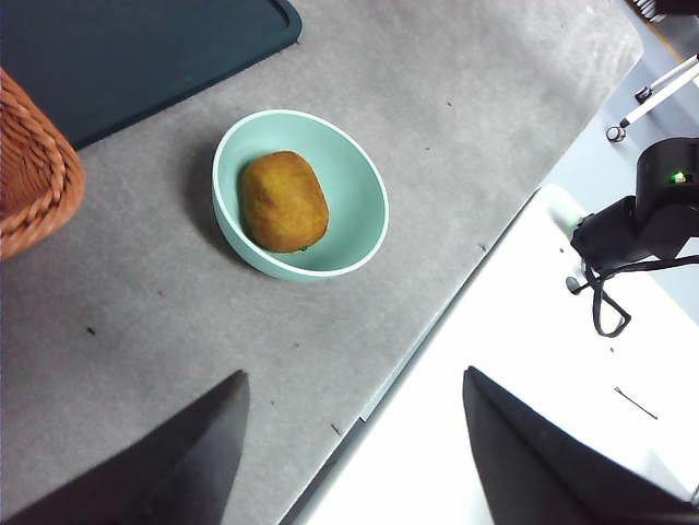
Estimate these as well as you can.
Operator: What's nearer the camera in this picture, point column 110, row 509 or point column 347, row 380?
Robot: Point column 110, row 509
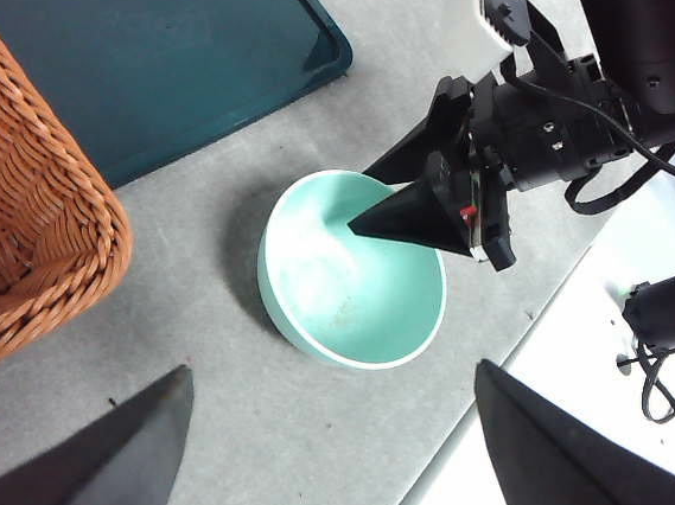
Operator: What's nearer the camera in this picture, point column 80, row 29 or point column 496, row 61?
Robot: Point column 496, row 61
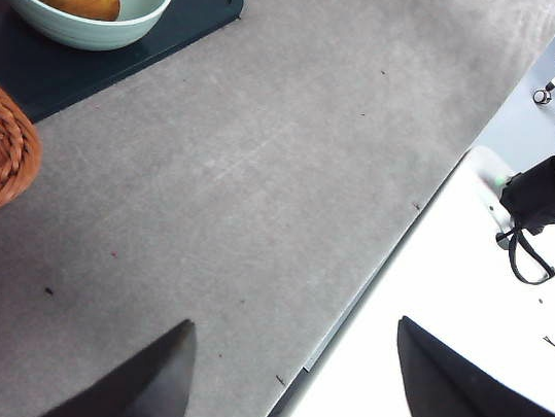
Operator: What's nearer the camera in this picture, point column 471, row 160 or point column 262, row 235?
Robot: Point column 262, row 235
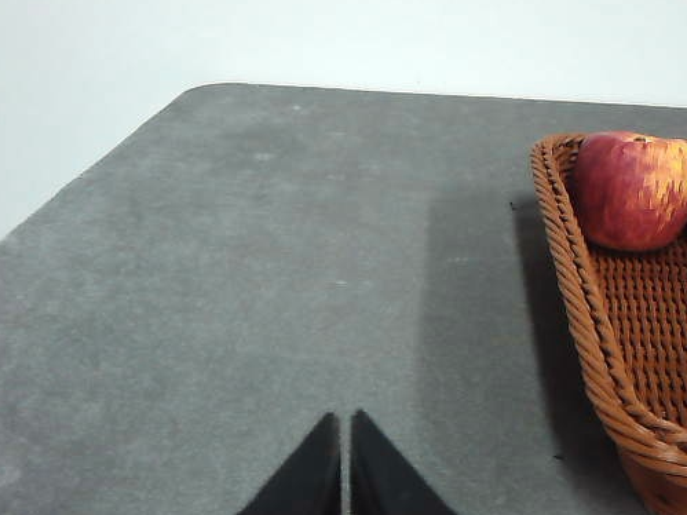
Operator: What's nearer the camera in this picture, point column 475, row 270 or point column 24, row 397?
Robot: Point column 24, row 397
